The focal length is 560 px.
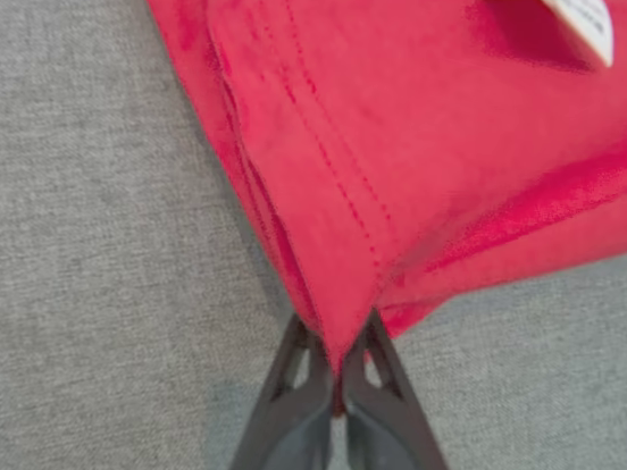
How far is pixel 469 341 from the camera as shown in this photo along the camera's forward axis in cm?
14.8

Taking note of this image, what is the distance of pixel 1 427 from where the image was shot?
0.417 feet

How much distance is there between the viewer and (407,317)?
0.142 m

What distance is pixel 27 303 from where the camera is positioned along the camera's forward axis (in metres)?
0.133

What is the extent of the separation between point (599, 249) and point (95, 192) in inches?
5.24

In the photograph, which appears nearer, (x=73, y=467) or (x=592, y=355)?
(x=73, y=467)

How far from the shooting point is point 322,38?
0.484ft

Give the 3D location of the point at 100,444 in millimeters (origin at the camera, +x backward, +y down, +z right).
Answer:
(-130, 49, -49)

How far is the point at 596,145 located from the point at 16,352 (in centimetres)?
15.6

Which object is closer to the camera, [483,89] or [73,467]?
[73,467]

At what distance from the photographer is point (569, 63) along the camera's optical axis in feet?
0.510

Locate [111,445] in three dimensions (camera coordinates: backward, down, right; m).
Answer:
(-0.130, 0.049, -0.047)

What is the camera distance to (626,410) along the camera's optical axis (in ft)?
0.502

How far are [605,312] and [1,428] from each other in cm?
15.9

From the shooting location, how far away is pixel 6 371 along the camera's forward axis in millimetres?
129

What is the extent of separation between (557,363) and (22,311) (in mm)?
139

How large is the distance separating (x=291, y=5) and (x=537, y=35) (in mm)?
70

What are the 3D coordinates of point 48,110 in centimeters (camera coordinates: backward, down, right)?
(-14.2, -3.0, -6.4)

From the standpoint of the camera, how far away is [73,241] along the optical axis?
0.137m

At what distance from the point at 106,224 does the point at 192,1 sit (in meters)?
0.060
